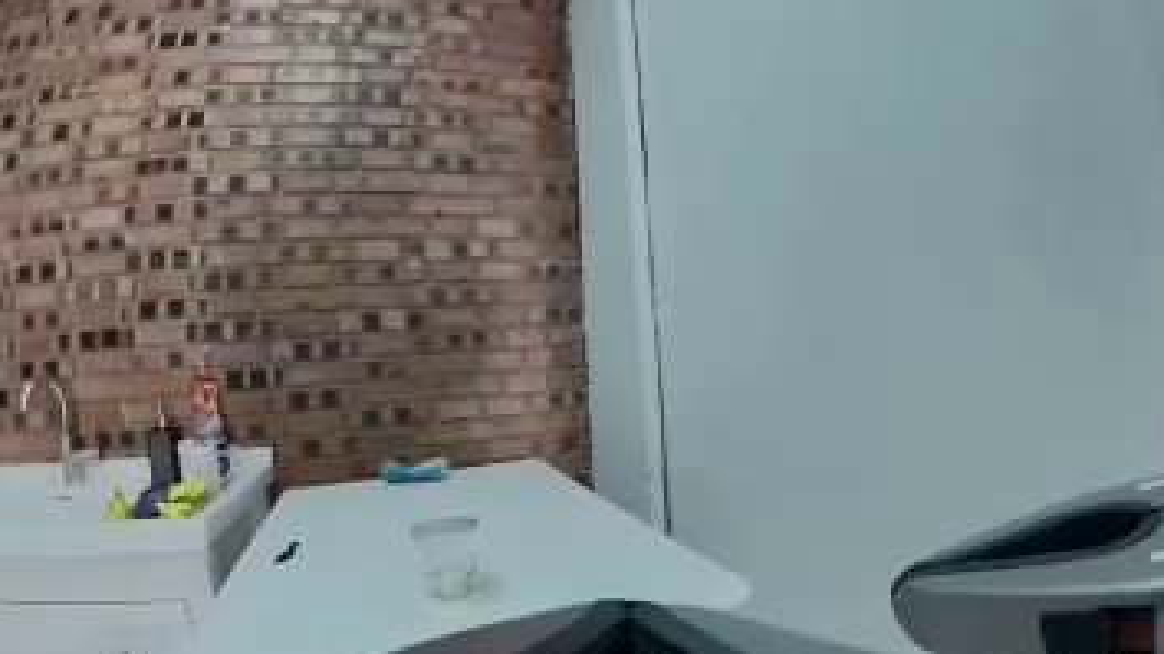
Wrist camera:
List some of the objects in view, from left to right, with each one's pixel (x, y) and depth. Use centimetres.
1. white cup: [202, 461], 84.0 cm
2. clear plastic cup: [445, 547], 49.5 cm

